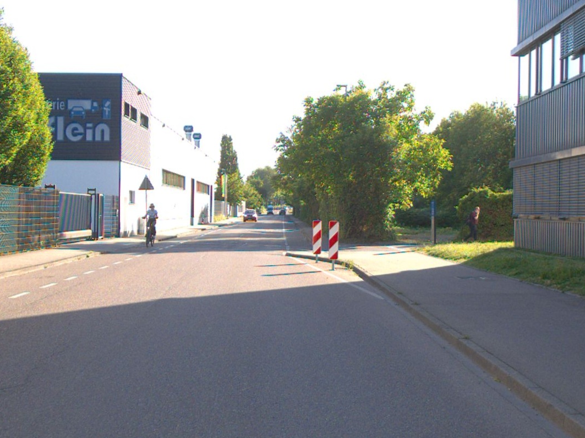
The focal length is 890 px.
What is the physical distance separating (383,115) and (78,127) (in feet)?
53.6

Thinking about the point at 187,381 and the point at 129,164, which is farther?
the point at 129,164

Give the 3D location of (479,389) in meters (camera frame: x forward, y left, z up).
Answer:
(8.04, -1.66, -1.46)

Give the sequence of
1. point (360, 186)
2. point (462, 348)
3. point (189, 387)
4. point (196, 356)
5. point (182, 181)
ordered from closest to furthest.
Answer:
1. point (189, 387)
2. point (196, 356)
3. point (462, 348)
4. point (360, 186)
5. point (182, 181)

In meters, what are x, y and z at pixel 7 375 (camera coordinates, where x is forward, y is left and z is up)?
(8.26, 2.67, -1.40)

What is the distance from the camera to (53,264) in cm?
2480

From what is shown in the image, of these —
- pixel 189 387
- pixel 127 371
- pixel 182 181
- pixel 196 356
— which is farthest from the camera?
pixel 182 181

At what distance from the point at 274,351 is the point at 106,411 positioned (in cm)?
327

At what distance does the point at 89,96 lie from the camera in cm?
4617

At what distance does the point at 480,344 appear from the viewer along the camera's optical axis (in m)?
10.2

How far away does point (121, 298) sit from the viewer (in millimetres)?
15387

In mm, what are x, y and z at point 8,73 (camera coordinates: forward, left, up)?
(25056, 8119, 3966)

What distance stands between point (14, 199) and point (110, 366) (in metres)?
20.4

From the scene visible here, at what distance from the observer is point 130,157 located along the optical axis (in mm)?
48947

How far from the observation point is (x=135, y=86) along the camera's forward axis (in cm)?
5037

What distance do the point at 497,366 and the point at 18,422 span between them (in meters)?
4.76

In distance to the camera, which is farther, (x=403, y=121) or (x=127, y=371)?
(x=403, y=121)

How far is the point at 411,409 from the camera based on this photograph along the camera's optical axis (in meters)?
7.15

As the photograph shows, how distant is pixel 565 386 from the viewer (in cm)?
772

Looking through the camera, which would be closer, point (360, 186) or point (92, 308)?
point (92, 308)

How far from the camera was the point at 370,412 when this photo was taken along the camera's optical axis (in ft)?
23.2

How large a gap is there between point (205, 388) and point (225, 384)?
0.20 meters

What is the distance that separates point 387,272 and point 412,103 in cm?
2952
